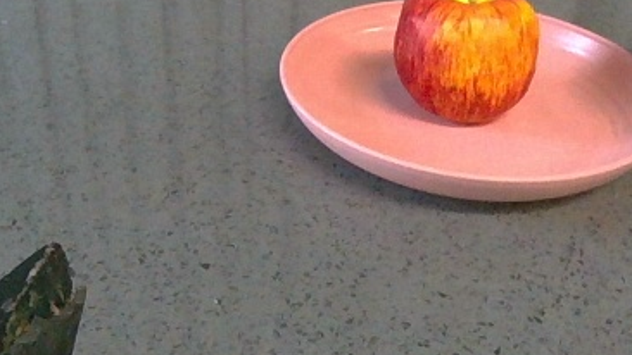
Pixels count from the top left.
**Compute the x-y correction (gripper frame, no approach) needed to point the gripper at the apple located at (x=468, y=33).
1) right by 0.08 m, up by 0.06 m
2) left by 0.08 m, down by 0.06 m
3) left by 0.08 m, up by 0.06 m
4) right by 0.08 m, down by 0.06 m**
4

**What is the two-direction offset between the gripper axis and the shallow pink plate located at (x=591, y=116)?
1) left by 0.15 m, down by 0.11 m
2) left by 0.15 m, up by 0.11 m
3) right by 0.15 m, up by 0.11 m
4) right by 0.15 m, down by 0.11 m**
4

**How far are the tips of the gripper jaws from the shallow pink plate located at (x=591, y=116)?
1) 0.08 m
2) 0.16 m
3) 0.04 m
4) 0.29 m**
4

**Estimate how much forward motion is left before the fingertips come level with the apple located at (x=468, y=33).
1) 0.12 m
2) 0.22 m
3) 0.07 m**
2

